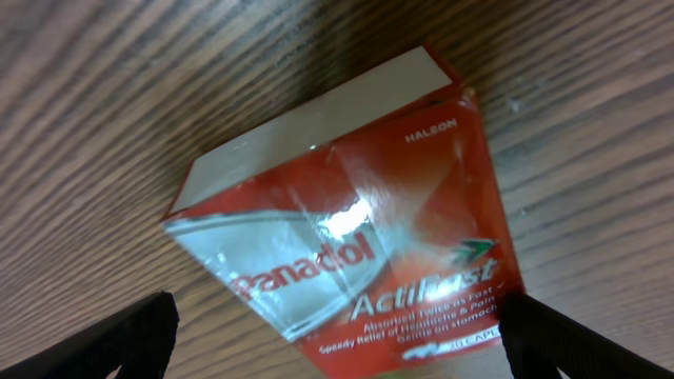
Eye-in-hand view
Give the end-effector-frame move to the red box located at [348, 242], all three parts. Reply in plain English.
The fingertips will meet the red box located at [348, 242] after a gripper-frame move of 0.3 centimeters to the right, 2.7 centimeters up and 0.5 centimeters back.
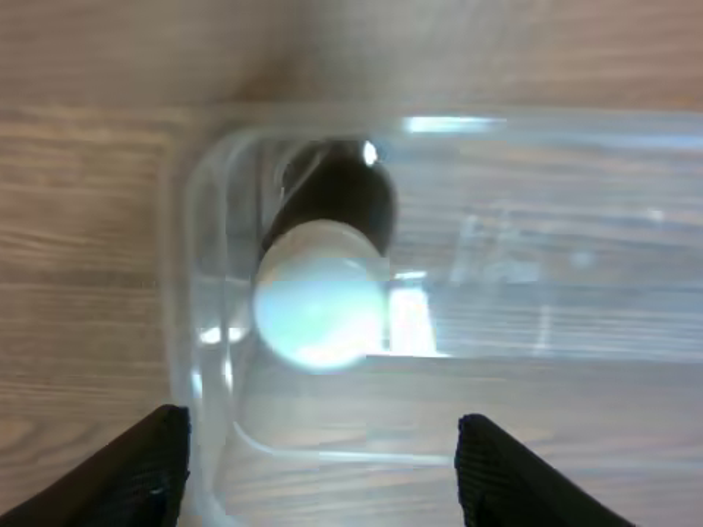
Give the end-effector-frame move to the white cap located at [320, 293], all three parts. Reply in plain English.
The fingertips will meet the white cap located at [320, 293] after a gripper-frame move of 0.1 centimeters to the right, 2.3 centimeters up and 1.6 centimeters forward.
